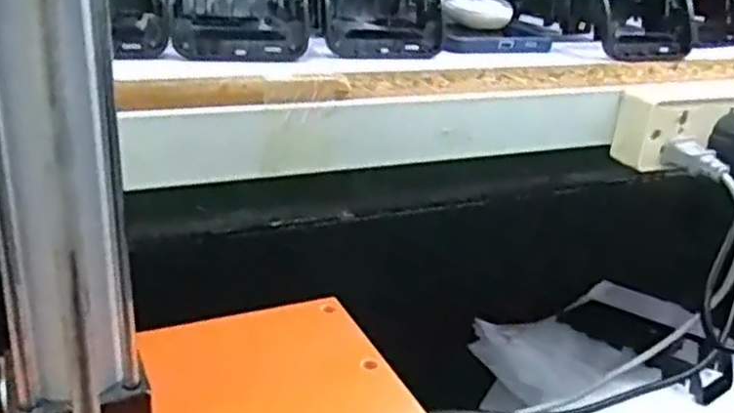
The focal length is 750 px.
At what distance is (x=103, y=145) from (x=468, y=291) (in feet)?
4.52

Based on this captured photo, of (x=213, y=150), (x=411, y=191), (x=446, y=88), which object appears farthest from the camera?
(x=411, y=191)

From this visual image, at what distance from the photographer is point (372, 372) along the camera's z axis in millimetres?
331

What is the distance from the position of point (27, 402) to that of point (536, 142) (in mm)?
347

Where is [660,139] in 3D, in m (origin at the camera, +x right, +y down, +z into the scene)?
(0.195, -0.045, 0.490)

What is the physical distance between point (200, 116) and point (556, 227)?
1.27 metres

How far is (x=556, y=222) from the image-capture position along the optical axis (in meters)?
1.55

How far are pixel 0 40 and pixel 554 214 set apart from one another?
142.8 centimetres

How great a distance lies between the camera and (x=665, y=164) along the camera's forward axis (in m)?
0.50

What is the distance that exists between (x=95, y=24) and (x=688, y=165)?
39.6cm

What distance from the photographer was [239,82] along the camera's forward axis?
0.39 m

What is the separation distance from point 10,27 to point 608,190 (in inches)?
56.59

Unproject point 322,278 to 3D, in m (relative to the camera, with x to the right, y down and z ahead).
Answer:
(-0.086, 0.141, 1.467)

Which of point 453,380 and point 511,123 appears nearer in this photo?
point 511,123

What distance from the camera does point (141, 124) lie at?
1.162 ft

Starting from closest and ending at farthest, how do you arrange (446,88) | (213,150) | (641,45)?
1. (213,150)
2. (446,88)
3. (641,45)

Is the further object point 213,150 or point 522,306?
point 522,306

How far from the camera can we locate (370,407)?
311mm

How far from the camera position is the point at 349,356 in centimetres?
33.8

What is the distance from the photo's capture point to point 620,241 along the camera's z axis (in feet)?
5.01

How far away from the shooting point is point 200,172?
0.40 metres

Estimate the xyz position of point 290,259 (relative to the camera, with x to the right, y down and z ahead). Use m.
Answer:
(-0.145, 0.101, 1.433)

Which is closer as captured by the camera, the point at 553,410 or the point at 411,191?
the point at 553,410
